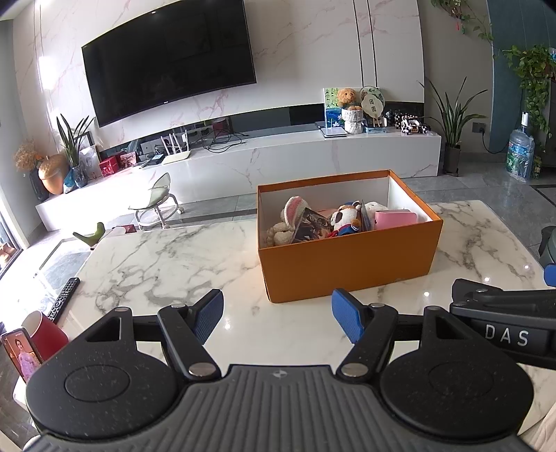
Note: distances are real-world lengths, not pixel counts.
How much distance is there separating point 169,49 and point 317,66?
94.5 cm

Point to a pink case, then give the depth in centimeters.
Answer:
(394,219), 40.9 centimeters

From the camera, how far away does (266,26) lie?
124.4 centimetres

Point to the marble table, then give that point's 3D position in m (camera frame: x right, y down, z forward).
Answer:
(167, 264), at (-0.247, 0.071, 0.536)

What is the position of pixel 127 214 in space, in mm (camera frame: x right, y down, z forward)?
(-1125, -133, 1691)

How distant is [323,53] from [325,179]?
133.9 centimetres

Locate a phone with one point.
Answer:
(21, 353)

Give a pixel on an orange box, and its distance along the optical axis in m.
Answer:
(348, 268), 0.382 m

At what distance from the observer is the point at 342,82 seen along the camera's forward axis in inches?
57.71

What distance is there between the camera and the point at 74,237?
5.344 feet

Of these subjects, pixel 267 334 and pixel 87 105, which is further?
pixel 87 105

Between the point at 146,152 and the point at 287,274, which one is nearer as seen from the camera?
the point at 287,274

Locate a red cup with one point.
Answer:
(43,332)

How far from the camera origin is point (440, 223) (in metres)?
0.347

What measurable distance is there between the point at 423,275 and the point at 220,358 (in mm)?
369

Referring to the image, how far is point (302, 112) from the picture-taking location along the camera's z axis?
63.45 inches

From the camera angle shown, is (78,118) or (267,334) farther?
(78,118)

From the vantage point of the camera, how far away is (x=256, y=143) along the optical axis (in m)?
1.571

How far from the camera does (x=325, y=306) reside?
0.399 metres

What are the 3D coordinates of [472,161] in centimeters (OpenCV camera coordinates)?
(169.6, -62.3, 174.2)

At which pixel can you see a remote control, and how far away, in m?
(64,299), 0.452 m

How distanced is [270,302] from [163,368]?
1.221 ft

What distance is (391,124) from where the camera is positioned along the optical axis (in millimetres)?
1599
